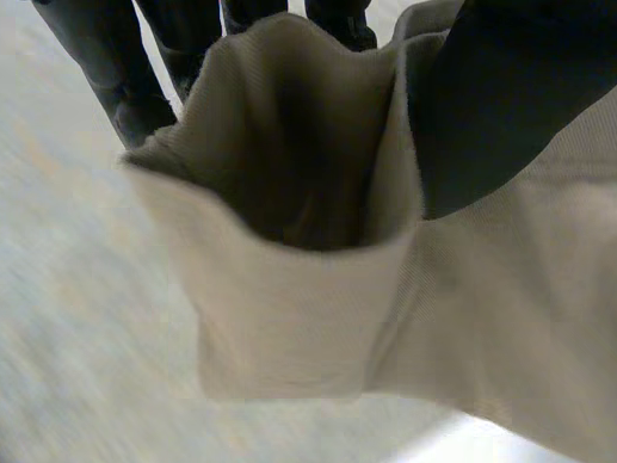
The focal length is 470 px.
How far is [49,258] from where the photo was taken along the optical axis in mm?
620

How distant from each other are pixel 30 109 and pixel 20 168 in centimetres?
8.3

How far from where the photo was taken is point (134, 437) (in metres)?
0.604

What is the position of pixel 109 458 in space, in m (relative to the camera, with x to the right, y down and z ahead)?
(-0.253, 0.290, 0.599)

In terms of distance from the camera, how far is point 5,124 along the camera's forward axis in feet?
2.088

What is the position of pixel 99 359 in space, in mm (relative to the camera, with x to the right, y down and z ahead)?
(-270, 166, 610)

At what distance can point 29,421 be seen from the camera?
0.597 metres

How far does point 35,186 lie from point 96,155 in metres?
0.089

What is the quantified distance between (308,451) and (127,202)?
0.409 metres

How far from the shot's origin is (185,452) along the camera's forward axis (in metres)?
0.605

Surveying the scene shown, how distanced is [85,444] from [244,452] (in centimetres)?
20.1

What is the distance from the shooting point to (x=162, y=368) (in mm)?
613

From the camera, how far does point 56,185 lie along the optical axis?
0.630 metres

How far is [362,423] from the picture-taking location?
620 mm
